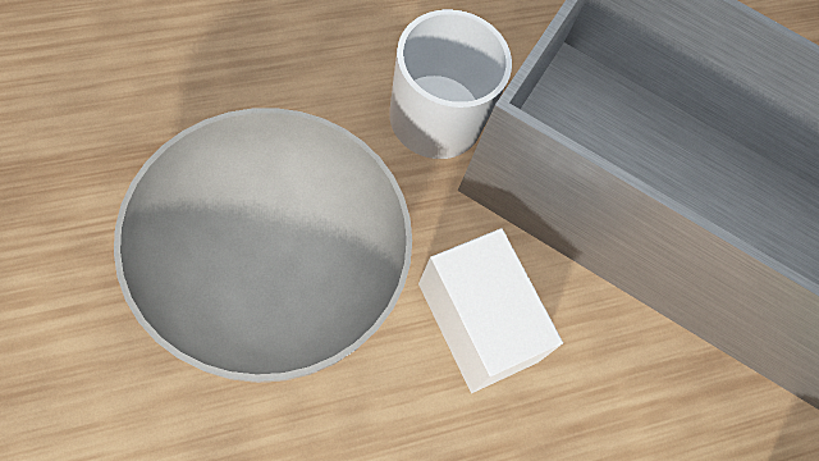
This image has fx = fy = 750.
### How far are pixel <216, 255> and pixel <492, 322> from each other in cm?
15.4

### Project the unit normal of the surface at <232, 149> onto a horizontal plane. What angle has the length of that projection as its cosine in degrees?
27

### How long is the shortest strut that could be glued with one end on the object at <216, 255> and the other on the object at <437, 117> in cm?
3.8

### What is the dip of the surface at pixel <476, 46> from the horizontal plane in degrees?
88

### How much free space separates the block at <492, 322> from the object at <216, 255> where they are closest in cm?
1.2

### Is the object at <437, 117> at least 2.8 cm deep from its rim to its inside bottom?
yes

